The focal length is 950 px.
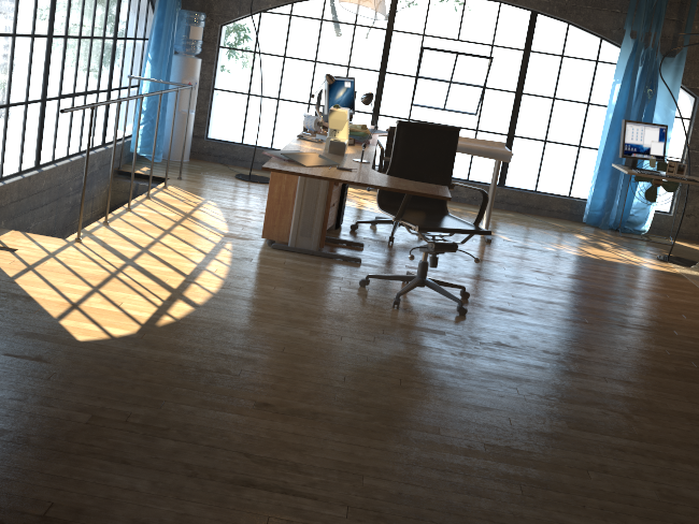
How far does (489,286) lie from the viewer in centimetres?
625

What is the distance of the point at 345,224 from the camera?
7486 mm

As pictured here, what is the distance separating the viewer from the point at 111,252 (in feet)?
18.1

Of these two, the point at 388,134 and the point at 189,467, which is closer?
the point at 189,467

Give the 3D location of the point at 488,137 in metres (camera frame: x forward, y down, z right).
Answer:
(19.78, -2.58, 2.88)

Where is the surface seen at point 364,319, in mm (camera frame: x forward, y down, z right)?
(5045, 302, 75)

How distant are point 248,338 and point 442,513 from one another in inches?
63.2

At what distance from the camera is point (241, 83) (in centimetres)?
2486

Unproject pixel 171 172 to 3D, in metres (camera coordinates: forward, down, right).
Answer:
(8.60, -0.82, -1.63)

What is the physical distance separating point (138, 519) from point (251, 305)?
2277mm

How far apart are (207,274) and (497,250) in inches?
112

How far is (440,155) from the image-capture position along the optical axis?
5704 mm

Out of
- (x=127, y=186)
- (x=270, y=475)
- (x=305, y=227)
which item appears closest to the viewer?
(x=270, y=475)

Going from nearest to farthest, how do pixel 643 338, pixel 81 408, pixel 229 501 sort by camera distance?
1. pixel 229 501
2. pixel 81 408
3. pixel 643 338

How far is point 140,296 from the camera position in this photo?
4.78 metres

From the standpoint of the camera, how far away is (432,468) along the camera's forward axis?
3.40m

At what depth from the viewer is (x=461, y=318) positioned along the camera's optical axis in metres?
5.38

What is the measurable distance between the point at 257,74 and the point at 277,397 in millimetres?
21355

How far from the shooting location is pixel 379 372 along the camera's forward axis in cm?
429

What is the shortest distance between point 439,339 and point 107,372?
1.84 metres

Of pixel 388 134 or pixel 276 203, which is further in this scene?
pixel 388 134

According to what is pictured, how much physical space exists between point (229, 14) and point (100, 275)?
16.2ft

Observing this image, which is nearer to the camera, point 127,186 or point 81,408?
point 81,408
